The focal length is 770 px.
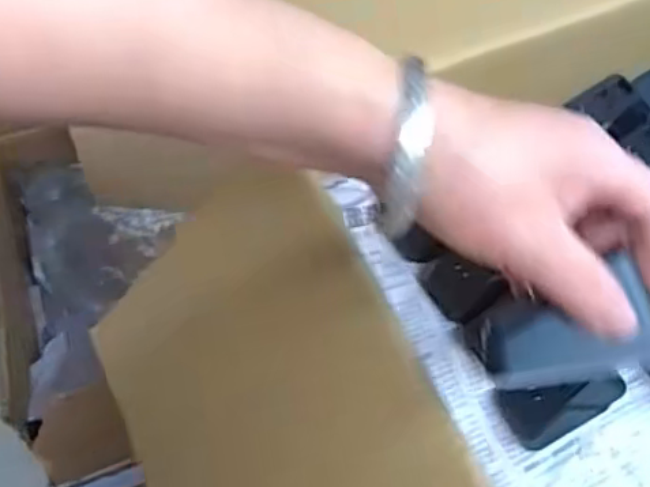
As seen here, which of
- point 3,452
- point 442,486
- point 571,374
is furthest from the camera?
point 3,452

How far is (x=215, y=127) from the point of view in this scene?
0.885 feet

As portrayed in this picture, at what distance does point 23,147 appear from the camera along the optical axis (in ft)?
3.94

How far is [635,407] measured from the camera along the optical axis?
42.5 cm

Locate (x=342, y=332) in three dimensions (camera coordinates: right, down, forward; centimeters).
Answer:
(0.9, 4.2, 36.3)

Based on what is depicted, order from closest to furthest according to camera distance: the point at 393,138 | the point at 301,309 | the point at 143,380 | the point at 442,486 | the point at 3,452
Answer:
the point at 393,138 < the point at 442,486 < the point at 301,309 < the point at 143,380 < the point at 3,452

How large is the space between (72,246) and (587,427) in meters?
0.87

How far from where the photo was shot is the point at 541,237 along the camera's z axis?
0.801 feet

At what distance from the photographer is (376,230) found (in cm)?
51.2

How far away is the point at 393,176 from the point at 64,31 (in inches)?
4.49

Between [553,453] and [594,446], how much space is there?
0.92 inches

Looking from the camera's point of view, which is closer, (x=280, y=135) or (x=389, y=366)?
(x=280, y=135)

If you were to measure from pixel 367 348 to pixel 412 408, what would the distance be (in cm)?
3.6

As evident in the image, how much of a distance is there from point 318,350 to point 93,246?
2.685 ft

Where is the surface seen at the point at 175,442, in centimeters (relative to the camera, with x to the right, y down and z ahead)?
(-8.1, 11.1, 44.7)

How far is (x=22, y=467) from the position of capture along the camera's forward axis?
44.96 inches

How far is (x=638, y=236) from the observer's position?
274mm

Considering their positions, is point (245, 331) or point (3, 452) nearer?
point (245, 331)

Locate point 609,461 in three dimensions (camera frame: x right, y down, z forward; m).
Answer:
(0.160, 0.123, 0.417)

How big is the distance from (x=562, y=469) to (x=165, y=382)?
23.0 cm

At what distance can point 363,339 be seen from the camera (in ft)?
1.16

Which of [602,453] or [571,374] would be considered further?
[602,453]

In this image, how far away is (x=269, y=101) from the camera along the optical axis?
0.25 meters
